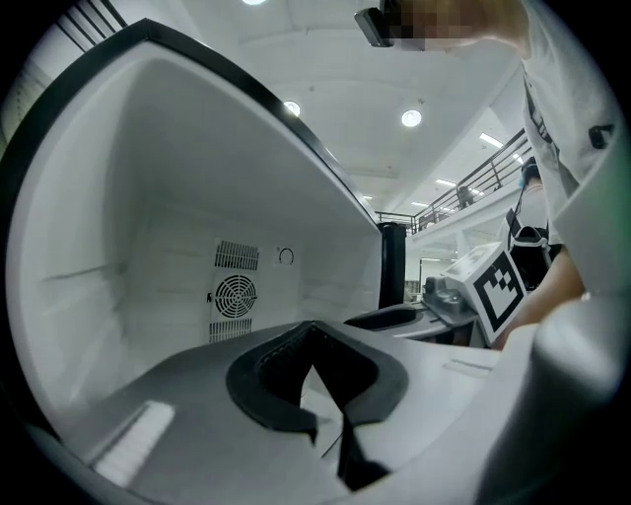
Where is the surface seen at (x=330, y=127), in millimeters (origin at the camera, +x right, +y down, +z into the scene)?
(653, -3969, 4112)

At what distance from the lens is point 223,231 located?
0.804ft

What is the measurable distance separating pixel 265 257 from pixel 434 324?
306 mm

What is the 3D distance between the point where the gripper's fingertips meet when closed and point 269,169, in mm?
130

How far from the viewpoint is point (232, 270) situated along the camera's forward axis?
25.6 centimetres

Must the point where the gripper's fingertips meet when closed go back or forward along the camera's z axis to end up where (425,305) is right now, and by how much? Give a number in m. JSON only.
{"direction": "forward", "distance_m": 0.042}

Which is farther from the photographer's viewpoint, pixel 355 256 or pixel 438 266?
pixel 438 266

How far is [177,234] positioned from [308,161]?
0.222 meters

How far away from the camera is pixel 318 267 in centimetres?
36.8

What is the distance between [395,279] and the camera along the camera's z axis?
11.04 inches

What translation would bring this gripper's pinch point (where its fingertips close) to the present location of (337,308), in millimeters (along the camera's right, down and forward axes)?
(52, 85, 208)

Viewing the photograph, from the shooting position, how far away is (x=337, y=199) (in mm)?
167

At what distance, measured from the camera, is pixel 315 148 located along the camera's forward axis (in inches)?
4.33

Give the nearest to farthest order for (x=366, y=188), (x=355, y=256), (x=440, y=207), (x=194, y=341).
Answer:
(x=194, y=341), (x=355, y=256), (x=440, y=207), (x=366, y=188)

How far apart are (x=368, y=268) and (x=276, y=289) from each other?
0.696ft

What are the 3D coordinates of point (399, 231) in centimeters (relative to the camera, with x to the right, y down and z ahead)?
(19.1, -3.5, 29.0)

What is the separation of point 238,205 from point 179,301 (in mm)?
177

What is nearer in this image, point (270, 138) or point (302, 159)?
point (270, 138)

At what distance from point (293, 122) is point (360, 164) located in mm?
6653

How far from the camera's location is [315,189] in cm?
15.0

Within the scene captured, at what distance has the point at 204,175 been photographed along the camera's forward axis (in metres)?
0.120

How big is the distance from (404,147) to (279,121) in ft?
20.605

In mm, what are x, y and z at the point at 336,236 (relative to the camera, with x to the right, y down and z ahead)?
(58, -26, 333)

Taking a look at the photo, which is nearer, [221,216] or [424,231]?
[221,216]

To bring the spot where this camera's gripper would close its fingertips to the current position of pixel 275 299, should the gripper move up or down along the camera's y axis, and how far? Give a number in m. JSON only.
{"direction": "down", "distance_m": 0.070}

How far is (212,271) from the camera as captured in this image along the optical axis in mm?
228

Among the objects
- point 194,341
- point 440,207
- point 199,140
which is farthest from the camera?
point 440,207
